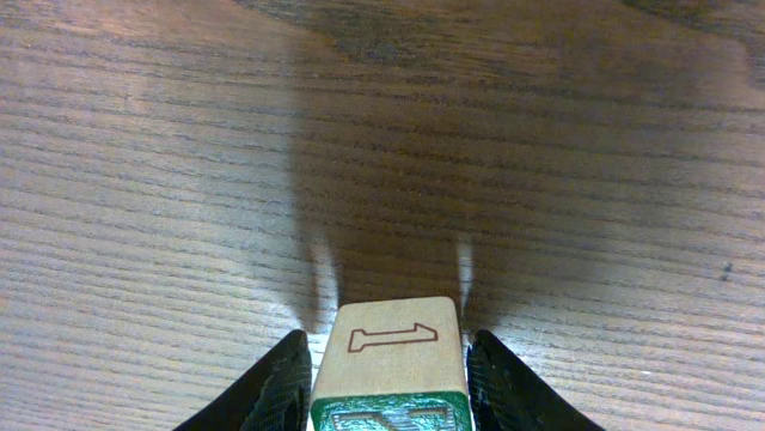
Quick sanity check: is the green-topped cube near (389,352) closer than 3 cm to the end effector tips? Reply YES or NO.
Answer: YES.
